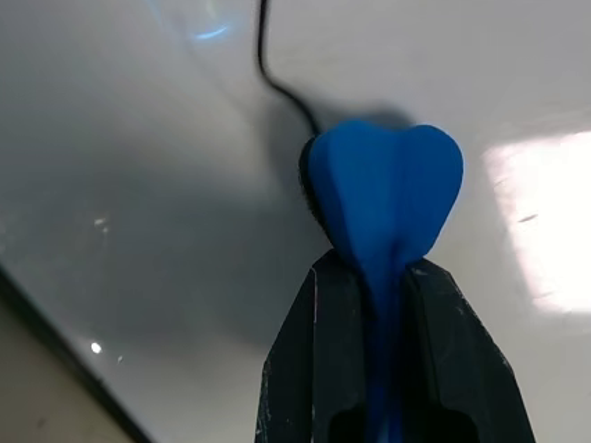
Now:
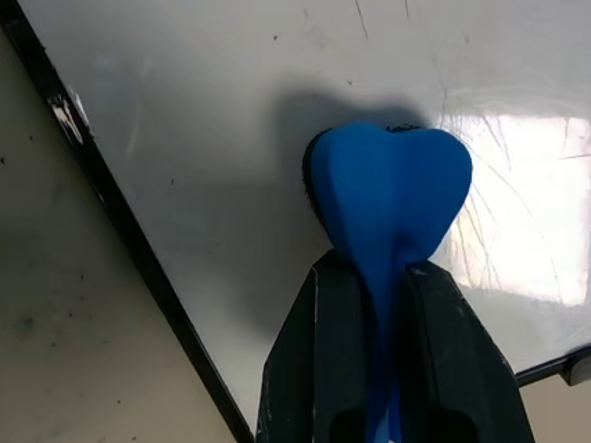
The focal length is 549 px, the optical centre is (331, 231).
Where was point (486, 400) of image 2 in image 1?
on the gripper
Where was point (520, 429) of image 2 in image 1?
on the gripper
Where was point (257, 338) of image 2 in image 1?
out of view
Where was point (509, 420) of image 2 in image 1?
on the gripper
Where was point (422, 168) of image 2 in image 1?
moved
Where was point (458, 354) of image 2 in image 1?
on the gripper
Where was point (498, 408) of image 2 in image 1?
on the gripper
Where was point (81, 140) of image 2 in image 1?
moved
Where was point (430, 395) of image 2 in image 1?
on the gripper
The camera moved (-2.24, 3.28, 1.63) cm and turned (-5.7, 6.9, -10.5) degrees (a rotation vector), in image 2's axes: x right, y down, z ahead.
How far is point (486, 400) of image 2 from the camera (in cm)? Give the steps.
Match in image 1: it moves with the camera, so can't triangulate
Estimated depth ≈ 8.0 cm
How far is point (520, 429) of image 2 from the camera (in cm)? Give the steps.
Match in image 1: it moves with the camera, so can't triangulate
Estimated depth ≈ 7.5 cm
